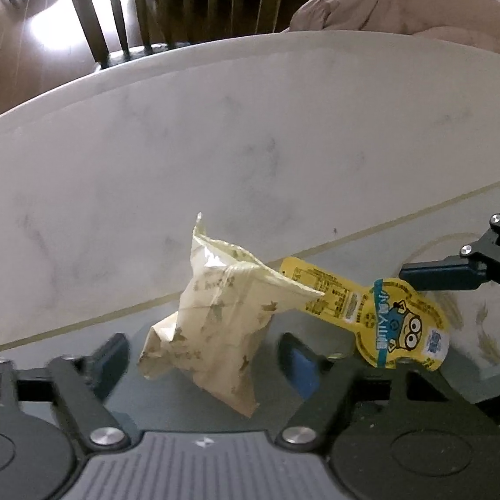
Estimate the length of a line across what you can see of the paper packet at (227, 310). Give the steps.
Real size ~ 5.7 cm
Edge pixels: (190, 376), (257, 259)
Apparent size = sqrt((257 - 190)**2 + (376 - 259)**2) = 135 px
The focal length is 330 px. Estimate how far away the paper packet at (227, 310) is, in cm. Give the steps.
Distance = focal length * real size / apparent size = 330 * 5.7 / 135 = 13.9 cm
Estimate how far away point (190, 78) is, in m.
0.22
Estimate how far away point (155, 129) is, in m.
0.21
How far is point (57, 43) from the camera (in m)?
1.26
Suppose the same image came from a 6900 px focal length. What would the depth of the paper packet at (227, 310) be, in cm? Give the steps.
Distance = focal length * real size / apparent size = 6900 * 5.7 / 135 = 291.3 cm
